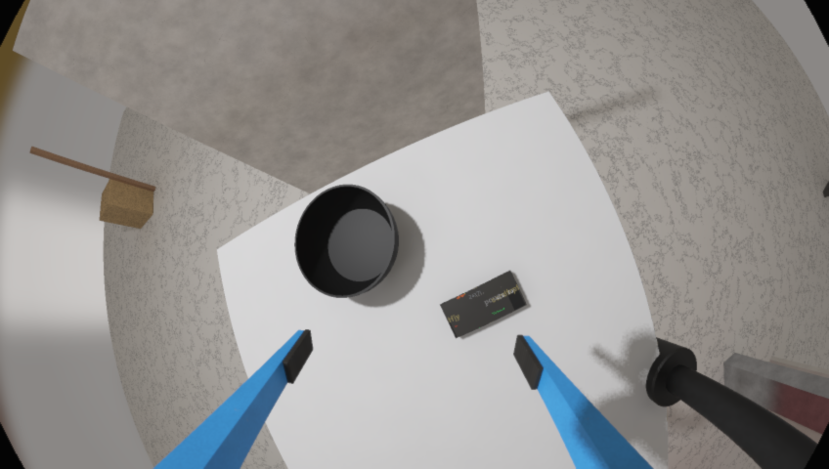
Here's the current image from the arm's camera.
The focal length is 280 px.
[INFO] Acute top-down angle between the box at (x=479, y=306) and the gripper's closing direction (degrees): 27
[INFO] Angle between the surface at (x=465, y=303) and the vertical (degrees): 90
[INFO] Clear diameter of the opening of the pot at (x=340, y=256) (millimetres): 134
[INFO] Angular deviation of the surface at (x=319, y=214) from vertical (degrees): 15
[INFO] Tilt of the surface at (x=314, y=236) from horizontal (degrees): 71
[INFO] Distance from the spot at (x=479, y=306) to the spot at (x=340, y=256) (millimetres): 202
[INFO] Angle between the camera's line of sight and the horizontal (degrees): 74
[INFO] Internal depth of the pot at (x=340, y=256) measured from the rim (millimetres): 56
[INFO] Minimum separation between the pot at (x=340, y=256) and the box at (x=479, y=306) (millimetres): 72
